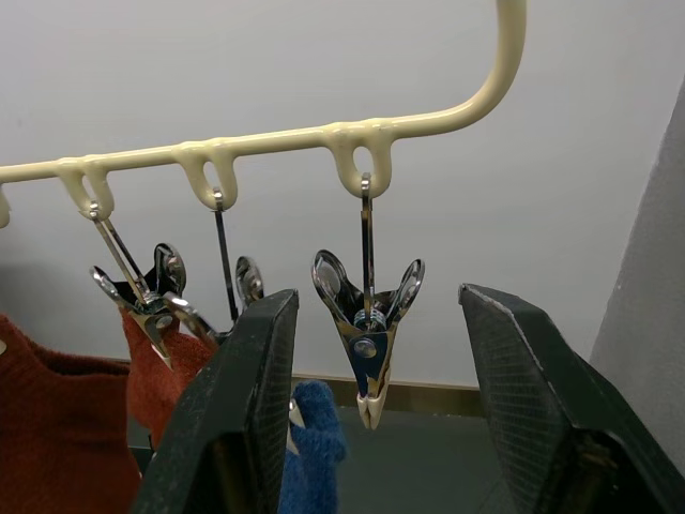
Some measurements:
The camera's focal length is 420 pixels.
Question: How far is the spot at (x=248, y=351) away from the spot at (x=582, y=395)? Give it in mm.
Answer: I'd say 54 mm.

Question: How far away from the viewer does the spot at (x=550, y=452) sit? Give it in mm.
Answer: It's roughly 64 mm from the lens.

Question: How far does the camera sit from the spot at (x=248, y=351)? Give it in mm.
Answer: The camera is 73 mm from the spot at (x=248, y=351).

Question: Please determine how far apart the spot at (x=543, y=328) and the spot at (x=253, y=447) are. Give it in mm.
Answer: ~52 mm

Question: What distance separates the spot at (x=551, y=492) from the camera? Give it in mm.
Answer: It's roughly 65 mm from the lens.

